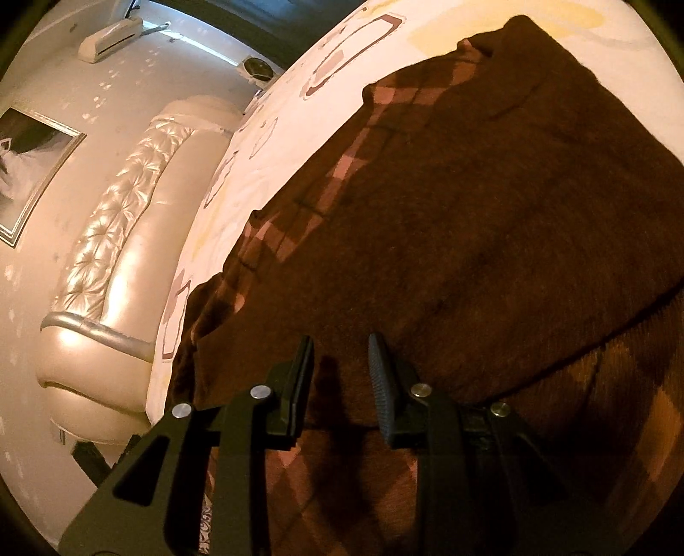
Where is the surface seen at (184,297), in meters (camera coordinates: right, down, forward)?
(-0.392, 0.052, 0.573)

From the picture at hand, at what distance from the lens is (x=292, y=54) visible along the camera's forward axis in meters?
1.927

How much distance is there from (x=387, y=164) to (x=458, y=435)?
0.133 m

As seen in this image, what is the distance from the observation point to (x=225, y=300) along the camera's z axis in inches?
9.40

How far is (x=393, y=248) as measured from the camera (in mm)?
114

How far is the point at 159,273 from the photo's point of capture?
2.784 feet

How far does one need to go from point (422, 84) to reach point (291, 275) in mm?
154

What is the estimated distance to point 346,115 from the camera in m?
0.212

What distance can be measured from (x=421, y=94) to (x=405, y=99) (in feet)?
0.044

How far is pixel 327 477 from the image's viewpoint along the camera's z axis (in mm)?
90

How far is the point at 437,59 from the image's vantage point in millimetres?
124

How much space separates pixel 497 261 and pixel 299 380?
78 millimetres

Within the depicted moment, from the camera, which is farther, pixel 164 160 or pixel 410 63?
pixel 164 160

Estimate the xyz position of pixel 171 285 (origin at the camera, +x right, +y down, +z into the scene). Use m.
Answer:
(-0.620, 0.033, 0.820)

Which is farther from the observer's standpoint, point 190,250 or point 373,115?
point 190,250

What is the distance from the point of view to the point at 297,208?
19.5 cm

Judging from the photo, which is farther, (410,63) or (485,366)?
(410,63)

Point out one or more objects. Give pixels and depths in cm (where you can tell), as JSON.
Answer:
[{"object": "brown garment", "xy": [449, 205], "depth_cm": 9.8}, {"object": "bed", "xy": [274, 141]}]
